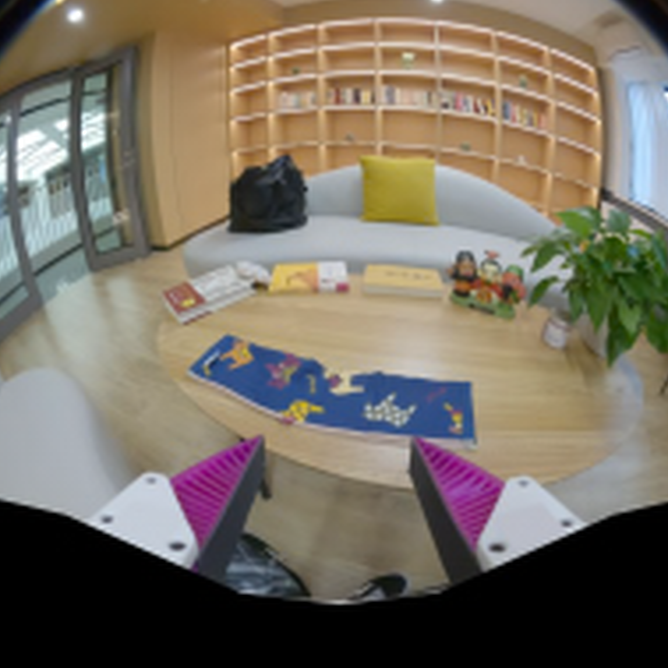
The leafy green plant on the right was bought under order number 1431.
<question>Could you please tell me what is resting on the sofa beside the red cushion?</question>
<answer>The cushion is yellow-green; a black bag is beside it.</answer>
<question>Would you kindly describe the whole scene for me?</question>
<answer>The scene is a bright lounge with a wooden floor, a curved pale sofa and a wall of lit wooden shelves holding books. An oval wooden table in the middle carries several items, and a leafy green plant stands on the right. Glass doors are on the left, and two gripper jaws with magenta inner parts reach in from the bottom.</answer>
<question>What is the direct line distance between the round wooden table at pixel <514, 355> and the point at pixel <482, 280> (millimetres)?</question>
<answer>Approximately 214 millimeters</answer>
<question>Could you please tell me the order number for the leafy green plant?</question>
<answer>The plant's order number is 1431.</answer>
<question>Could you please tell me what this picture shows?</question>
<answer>It shows a gripper facing a wooden table in a lounge, with a patterned cloth, books, figurines and a plant in front of a sofa and bookshelves.</answer>
